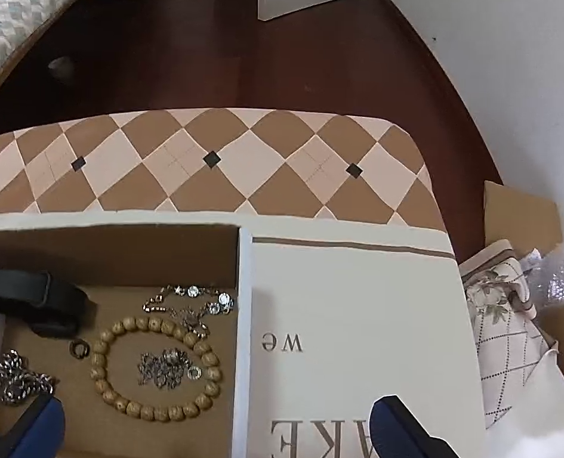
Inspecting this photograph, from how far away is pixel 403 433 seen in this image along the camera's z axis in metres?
0.083

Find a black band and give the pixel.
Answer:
(28, 294)

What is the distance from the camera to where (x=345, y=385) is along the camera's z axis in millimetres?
215

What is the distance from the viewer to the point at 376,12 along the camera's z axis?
5.345ft

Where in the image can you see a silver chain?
(18, 379)

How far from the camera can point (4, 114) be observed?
99.1 cm

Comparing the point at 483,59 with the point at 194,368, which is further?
the point at 483,59

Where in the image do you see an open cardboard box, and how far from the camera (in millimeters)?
(241, 340), 152 millimeters

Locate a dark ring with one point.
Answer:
(80,349)

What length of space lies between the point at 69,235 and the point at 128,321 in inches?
2.66

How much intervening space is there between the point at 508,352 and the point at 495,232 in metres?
0.221

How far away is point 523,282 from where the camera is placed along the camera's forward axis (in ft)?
1.805

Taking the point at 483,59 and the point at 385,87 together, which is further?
the point at 385,87

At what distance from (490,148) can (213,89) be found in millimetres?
854

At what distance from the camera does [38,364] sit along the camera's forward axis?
19.3cm

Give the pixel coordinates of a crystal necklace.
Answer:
[193,299]

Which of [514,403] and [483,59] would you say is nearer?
[514,403]

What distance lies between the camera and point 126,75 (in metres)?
1.110

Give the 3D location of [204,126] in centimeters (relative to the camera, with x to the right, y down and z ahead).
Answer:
(-6.8, -9.6, 32.5)

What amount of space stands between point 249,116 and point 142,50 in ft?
3.763

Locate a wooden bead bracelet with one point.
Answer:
(201, 347)

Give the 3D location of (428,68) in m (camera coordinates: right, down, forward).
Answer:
(0.603, -0.654, 1.298)

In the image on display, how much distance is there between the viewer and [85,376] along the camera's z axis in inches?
7.64
